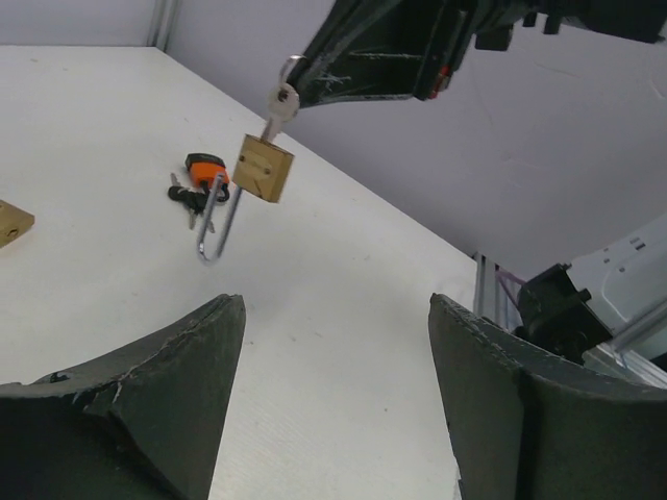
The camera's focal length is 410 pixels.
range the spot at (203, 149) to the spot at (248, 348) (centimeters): 32
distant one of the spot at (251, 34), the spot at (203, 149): spot at (251, 34)
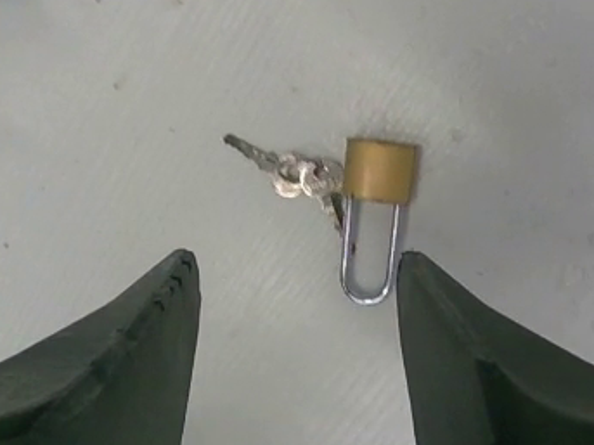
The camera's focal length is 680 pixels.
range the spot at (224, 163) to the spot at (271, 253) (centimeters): 5
